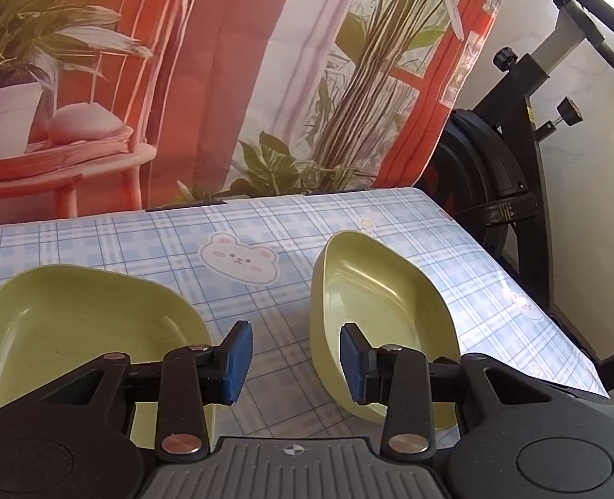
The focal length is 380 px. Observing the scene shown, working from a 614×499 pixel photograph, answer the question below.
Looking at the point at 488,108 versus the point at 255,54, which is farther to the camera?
the point at 488,108

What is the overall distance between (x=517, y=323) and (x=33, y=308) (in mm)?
457

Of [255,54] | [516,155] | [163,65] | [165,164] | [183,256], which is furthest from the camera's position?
[516,155]

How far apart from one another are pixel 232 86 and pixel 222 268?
25.7 cm

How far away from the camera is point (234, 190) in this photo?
567mm

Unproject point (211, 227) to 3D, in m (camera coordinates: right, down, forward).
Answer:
(-0.085, -0.020, 0.337)

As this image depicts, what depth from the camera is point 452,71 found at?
1.903 feet

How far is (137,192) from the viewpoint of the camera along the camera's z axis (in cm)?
47.7

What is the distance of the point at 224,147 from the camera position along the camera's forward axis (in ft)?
1.65

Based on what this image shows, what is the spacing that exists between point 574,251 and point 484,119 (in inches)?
17.39

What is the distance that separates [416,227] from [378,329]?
0.664ft

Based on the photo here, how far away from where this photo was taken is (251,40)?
0.40 metres

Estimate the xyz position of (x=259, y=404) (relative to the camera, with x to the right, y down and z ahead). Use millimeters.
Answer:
(-30, 99, 231)

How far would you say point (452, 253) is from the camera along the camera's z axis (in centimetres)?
44.0

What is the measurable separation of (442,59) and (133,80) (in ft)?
1.55

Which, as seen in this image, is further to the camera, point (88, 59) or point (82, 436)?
point (88, 59)

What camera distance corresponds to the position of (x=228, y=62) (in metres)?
0.41

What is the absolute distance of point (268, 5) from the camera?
37.1 centimetres

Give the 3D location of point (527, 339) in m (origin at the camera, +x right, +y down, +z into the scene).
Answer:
(0.248, 0.102, 0.375)

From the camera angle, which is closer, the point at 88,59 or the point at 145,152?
the point at 88,59

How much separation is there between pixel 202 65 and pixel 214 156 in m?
0.14

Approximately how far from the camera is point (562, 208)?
838 millimetres

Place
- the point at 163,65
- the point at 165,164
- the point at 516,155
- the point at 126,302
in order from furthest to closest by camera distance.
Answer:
the point at 516,155 > the point at 165,164 > the point at 163,65 > the point at 126,302
